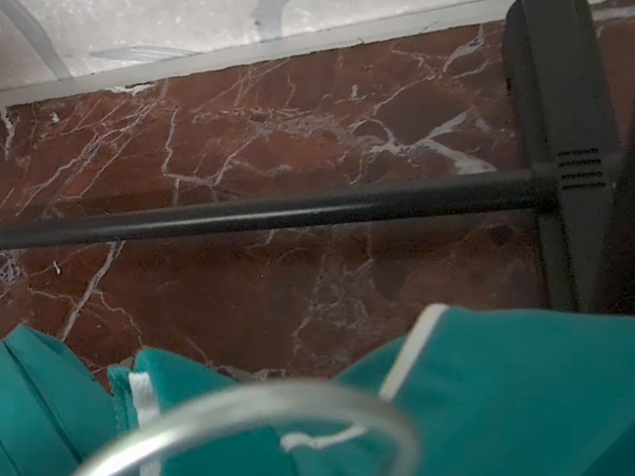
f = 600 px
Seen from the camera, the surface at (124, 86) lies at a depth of 487 millimeters.
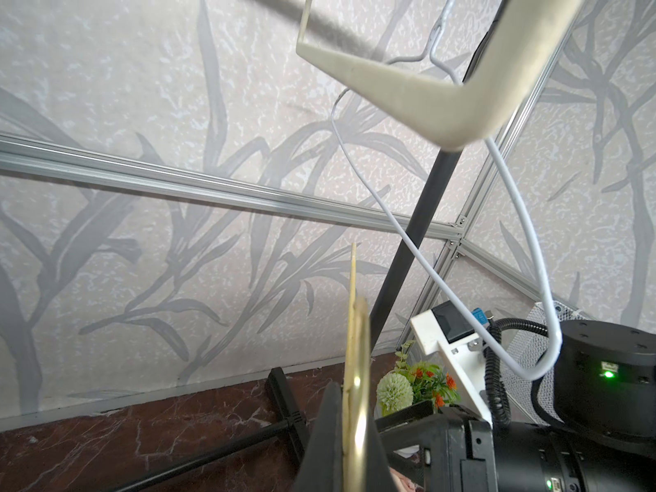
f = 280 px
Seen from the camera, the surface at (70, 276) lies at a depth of 415 millimeters.
